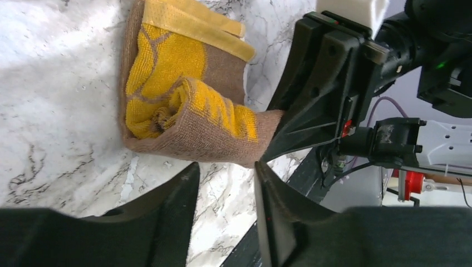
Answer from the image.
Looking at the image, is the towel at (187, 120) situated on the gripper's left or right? Left.
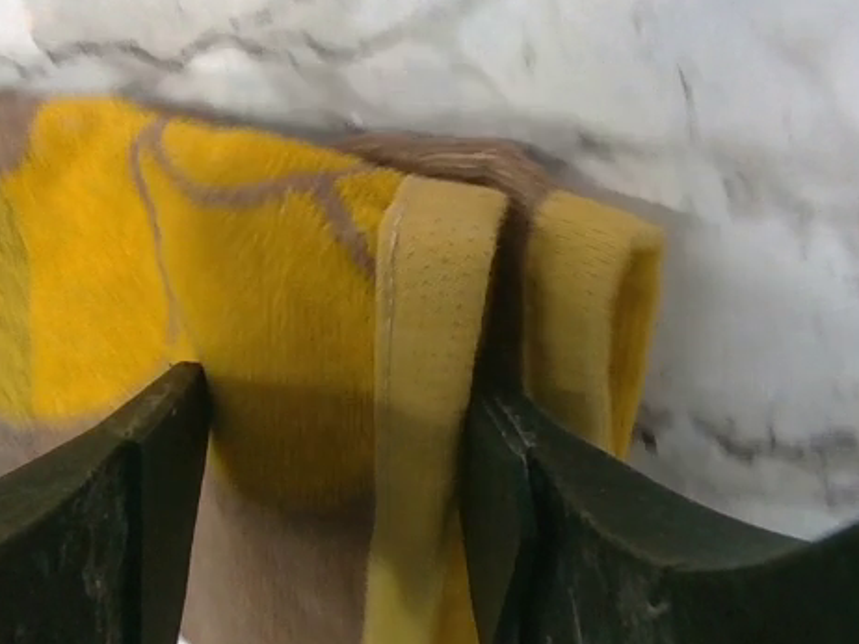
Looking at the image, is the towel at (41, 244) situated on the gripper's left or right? Left.
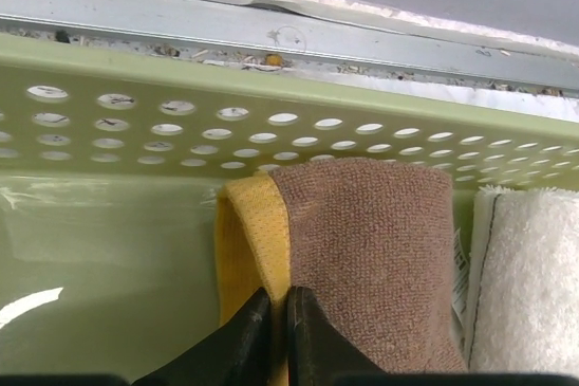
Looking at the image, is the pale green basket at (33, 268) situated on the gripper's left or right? Left.
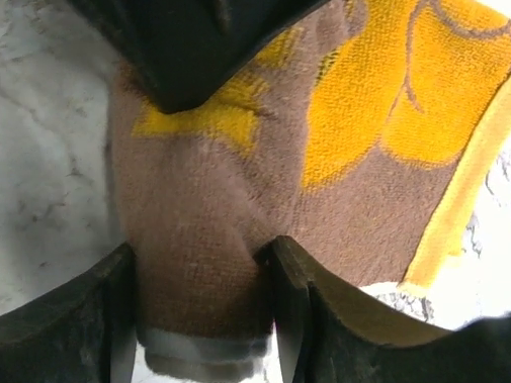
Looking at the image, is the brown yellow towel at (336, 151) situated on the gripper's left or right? Right.
